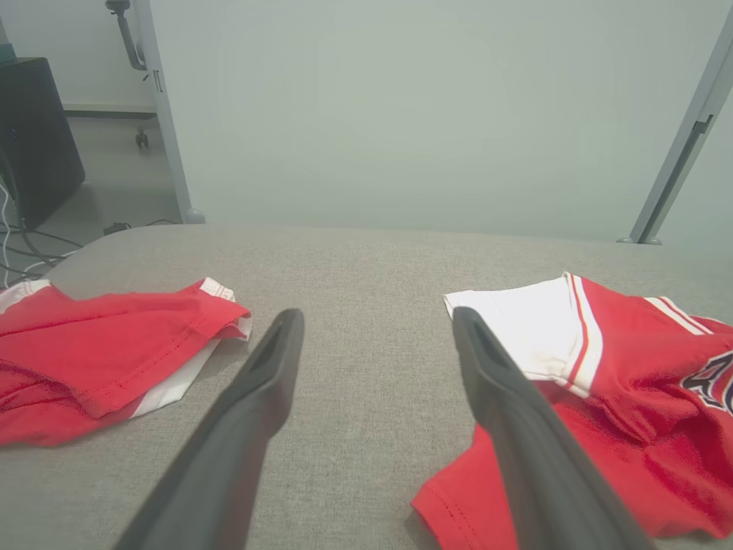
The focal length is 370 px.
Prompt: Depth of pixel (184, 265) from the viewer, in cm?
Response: 40.0cm

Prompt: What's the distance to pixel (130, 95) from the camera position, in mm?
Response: 2569mm

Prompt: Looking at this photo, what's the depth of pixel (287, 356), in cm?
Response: 8.8cm

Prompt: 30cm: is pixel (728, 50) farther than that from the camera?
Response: yes

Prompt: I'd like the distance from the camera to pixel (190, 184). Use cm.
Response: 80.0cm

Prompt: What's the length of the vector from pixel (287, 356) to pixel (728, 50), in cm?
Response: 92.9cm

